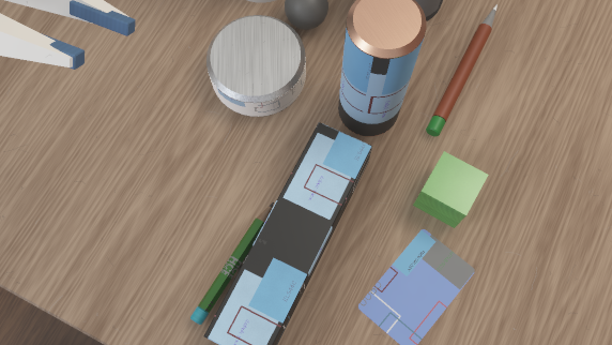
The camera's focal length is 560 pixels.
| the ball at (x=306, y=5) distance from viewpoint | 496 millimetres |
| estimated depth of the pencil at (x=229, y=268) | 444 millimetres |
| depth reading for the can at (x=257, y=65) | 478 millimetres |
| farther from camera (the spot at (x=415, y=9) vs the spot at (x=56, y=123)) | the spot at (x=56, y=123) |
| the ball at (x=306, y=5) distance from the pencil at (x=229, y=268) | 235 millimetres |
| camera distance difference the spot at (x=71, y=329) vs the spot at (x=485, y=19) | 667 millimetres |
